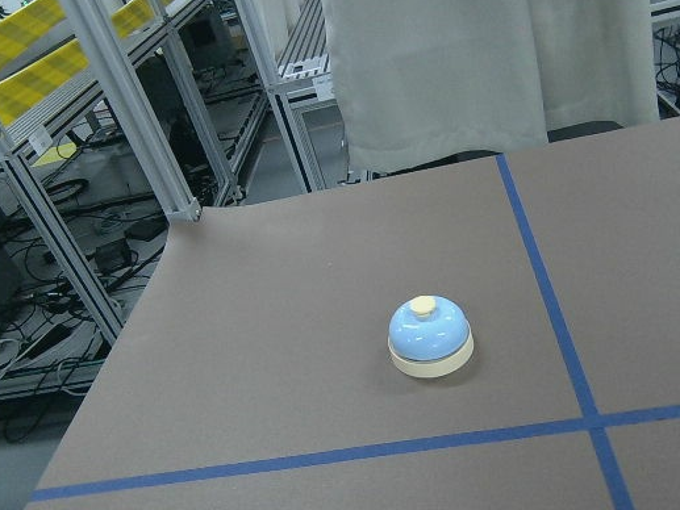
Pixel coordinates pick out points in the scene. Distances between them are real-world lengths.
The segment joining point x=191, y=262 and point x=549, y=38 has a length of 837 mm.
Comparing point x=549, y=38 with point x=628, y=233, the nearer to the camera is point x=628, y=233.
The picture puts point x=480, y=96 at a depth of 1239 mm.
